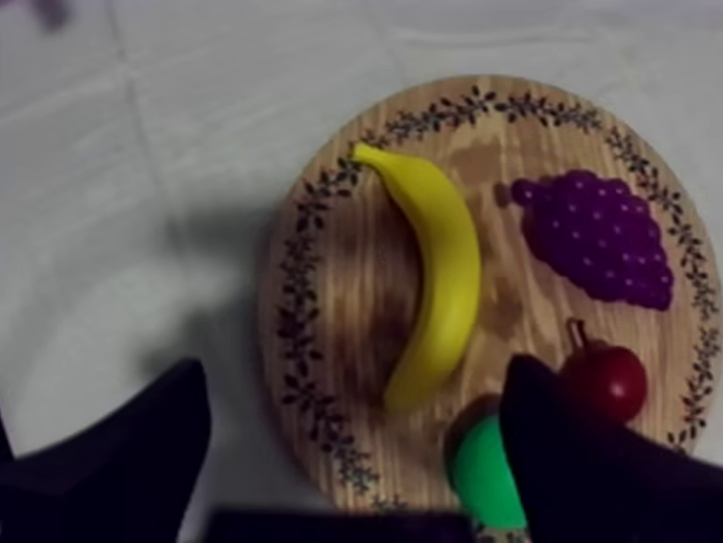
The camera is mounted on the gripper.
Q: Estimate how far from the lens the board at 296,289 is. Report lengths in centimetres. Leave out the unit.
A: 30.1
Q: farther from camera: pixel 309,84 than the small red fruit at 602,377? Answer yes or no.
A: yes
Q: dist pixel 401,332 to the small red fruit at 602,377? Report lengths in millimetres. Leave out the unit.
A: 115
